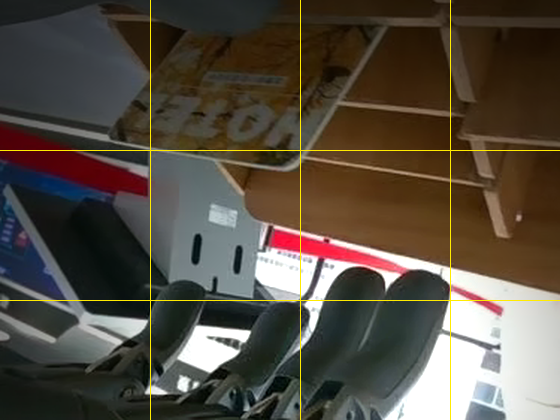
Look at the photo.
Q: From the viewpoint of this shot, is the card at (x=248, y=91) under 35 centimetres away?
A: Yes.
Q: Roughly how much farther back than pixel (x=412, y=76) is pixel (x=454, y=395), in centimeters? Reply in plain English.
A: Something like 379.4 centimetres.
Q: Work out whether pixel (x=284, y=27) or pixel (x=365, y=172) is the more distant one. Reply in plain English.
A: Pixel (x=365, y=172) is more distant.
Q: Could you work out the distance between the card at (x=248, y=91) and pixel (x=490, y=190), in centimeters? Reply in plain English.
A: approx 7.1 centimetres
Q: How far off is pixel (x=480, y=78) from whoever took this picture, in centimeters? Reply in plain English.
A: 15.2 centimetres.
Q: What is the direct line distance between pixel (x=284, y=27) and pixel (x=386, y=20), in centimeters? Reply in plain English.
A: approx 2.8 centimetres
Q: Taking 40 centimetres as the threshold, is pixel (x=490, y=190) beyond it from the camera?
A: No.
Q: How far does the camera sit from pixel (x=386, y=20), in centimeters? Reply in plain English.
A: Approximately 14.4 centimetres.
